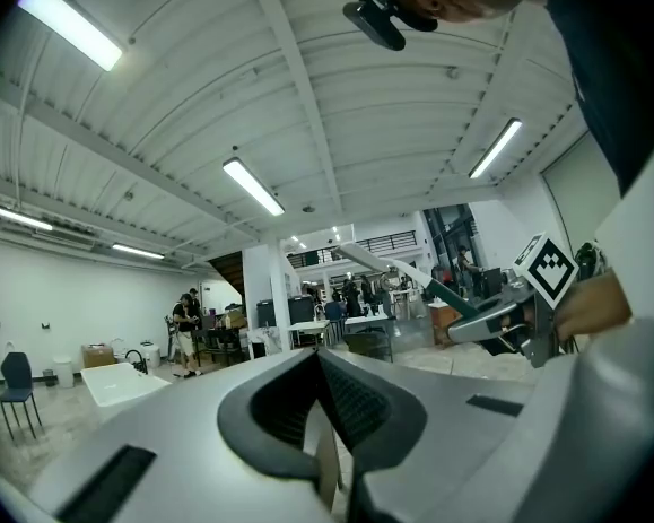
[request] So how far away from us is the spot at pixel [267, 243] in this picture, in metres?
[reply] 3.634 metres.
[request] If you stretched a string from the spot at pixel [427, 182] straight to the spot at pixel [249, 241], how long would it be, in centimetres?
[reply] 395.2 centimetres.
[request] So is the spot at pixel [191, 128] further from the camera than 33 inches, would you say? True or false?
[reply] True.
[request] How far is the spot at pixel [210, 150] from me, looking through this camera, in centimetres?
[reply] 145.6 centimetres.
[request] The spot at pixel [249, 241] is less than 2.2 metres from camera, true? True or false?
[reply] False.
